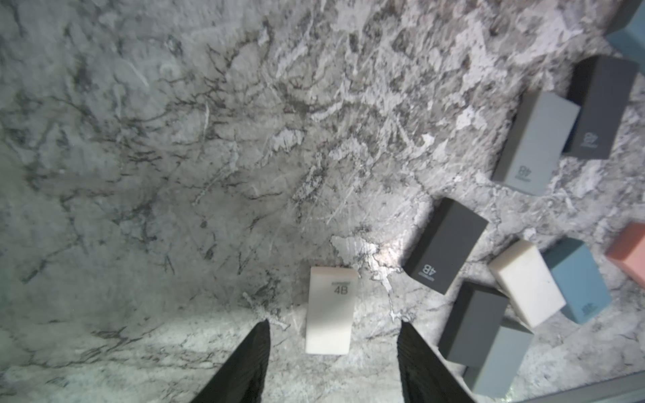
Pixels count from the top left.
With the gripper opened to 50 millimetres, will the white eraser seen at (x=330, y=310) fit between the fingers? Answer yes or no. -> Yes
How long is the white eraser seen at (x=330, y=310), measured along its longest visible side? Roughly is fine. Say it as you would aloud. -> Forty-six millimetres
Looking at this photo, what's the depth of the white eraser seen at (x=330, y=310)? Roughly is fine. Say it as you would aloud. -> One hundred eighteen millimetres
